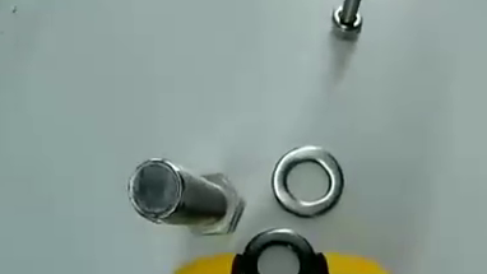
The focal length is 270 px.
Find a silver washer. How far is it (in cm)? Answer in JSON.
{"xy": [318, 156], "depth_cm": 14.2}
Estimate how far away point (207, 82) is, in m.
0.158
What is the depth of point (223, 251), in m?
0.129
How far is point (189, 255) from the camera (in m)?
0.129
